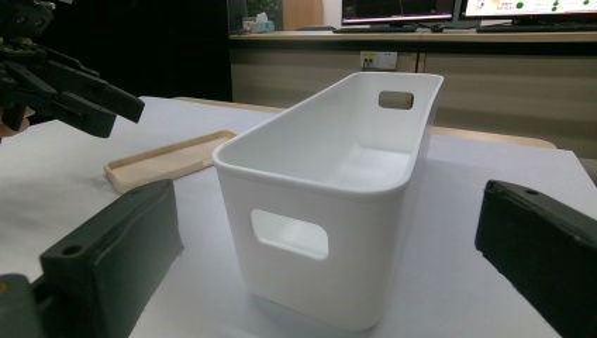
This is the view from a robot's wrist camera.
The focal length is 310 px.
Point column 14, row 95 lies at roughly 0.22 metres from the camera.
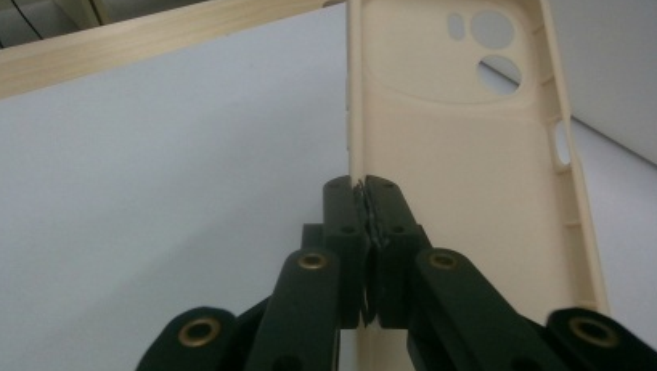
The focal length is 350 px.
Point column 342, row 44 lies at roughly 0.30 metres from the camera.
